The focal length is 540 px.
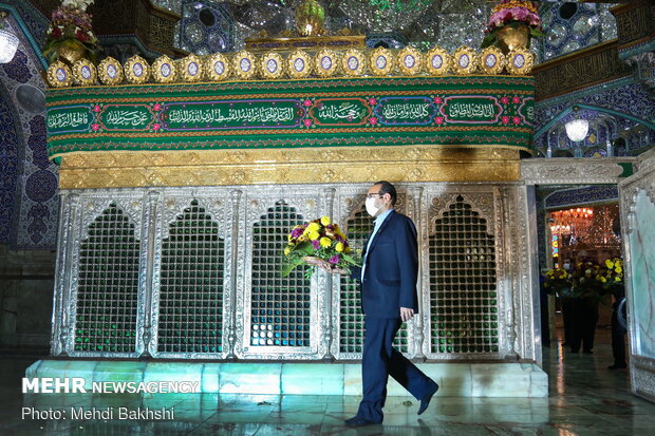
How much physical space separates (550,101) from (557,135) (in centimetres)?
77

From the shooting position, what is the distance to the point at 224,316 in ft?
15.8

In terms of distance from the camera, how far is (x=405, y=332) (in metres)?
4.69

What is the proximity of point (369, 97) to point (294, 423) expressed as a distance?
112 inches

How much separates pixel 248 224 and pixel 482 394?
246cm

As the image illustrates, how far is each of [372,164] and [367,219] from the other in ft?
1.62

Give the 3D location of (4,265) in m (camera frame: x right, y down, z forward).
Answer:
(-4.59, 0.68, 7.72)

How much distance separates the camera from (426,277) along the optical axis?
15.5ft

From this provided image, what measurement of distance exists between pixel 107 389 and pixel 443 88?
386 centimetres

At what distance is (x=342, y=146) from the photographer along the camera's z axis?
485 cm

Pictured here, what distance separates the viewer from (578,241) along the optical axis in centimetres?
1380

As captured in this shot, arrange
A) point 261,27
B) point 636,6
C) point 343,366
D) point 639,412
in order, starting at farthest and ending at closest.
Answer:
point 261,27 > point 636,6 > point 343,366 > point 639,412

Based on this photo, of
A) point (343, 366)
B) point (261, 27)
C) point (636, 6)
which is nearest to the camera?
point (343, 366)

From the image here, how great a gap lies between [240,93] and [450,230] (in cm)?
226

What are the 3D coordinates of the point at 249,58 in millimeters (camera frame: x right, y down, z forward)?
(-701, -1440, 4902)

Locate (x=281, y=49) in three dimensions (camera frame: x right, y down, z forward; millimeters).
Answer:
(-504, -1855, 5961)

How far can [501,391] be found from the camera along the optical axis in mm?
4391

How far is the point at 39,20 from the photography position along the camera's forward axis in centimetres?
745

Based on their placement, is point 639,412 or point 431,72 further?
point 431,72

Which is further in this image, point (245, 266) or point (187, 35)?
point (187, 35)

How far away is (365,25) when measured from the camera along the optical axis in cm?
1159

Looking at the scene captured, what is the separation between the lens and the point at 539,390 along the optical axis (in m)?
4.34

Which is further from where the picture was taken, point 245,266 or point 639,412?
point 245,266
